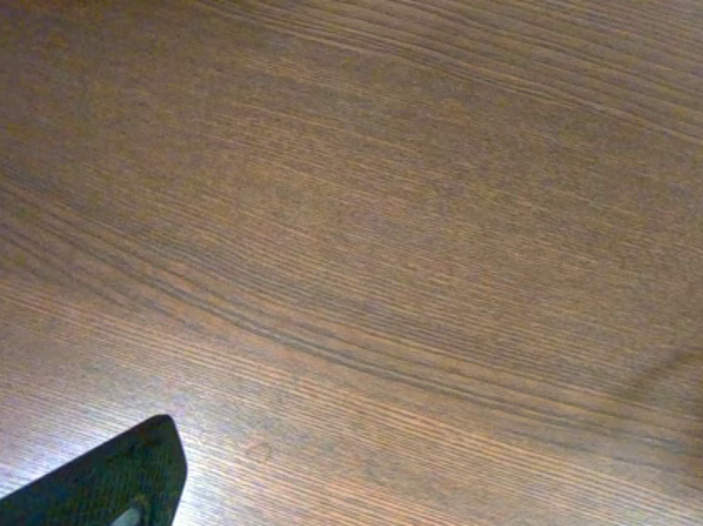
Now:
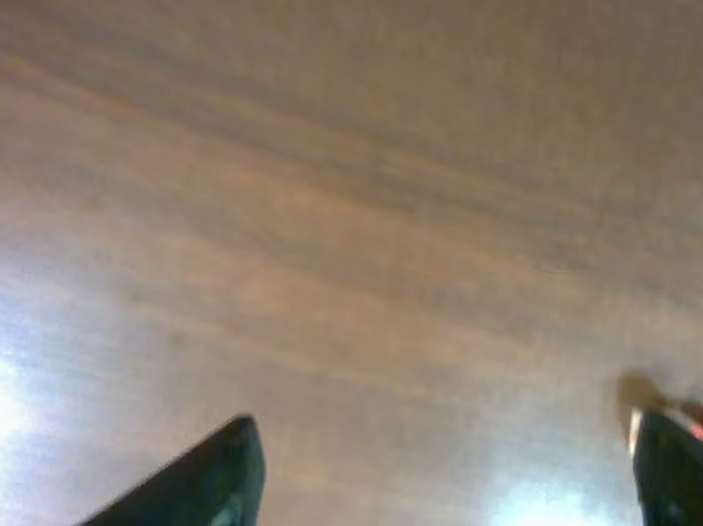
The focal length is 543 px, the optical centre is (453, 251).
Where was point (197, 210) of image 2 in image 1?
[361, 454]
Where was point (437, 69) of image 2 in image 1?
[609, 291]
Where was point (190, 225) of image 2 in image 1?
[354, 470]
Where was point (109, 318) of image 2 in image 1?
out of view
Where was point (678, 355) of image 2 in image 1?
out of view
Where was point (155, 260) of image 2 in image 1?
[319, 507]
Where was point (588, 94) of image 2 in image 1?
out of view
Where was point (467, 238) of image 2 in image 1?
[654, 480]
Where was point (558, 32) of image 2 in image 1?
out of view
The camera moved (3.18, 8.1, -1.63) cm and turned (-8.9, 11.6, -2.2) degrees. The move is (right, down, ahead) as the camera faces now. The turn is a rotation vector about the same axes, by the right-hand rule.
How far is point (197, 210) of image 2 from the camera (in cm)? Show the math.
In image 1: (361, 454)
Lens distortion: small
Without the rotation = (361, 454) rotated by (8.9, -11.6, 2.2) degrees = (243, 365)
Shift in y = 365 - 210 = 155 px
Pixels from centre = 365 - 251 = 114 px
Depth = (focal length × move down - pixels from centre × move ahead) / shift = (543 × 8.1 - 114 × (-1.63)) / 155 = (4398.3 - (-185.82)) / 155 = 4584.12 / 155 = 29.6 cm
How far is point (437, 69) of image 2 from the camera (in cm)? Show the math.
In image 1: (609, 291)
Lens distortion: small
Without the rotation = (609, 291) rotated by (8.9, -11.6, 2.2) degrees = (495, 210)
Shift in y = 210 - 69 = 141 px
Pixels from centre = 210 - 251 = -41 px
Depth = (focal length × move down - pixels from centre × move ahead) / shift = (543 × 8.1 - (-41) × (-1.63)) / 141 = (4398.3 - 66.83) / 141 = 4331.47 / 141 = 30.7 cm
